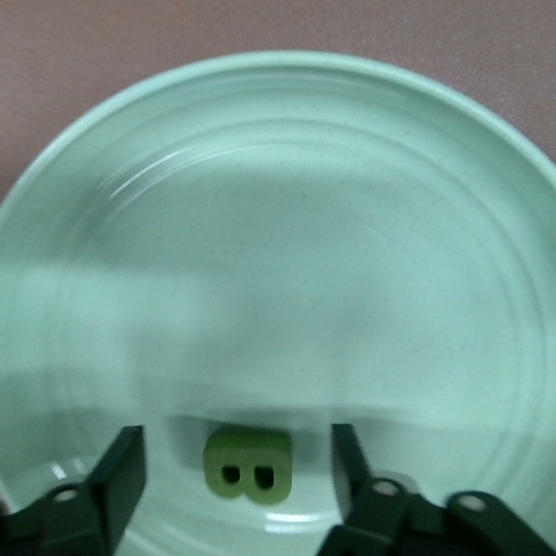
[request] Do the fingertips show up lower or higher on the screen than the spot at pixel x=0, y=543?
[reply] Higher
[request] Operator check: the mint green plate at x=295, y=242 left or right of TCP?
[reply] Right
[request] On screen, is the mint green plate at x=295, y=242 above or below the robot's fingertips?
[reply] Above
